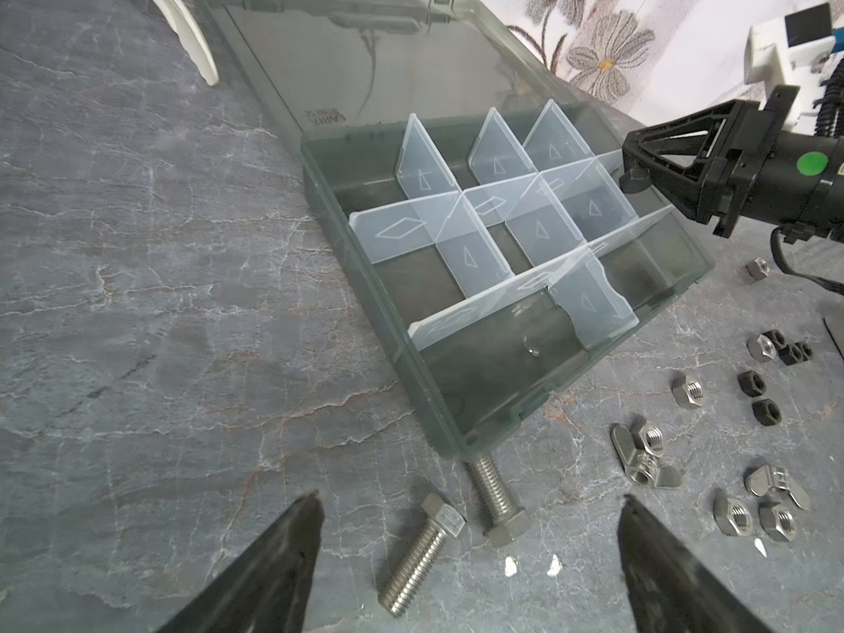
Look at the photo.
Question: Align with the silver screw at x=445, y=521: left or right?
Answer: left

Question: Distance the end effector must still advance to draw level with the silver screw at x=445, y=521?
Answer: 5.3 centimeters

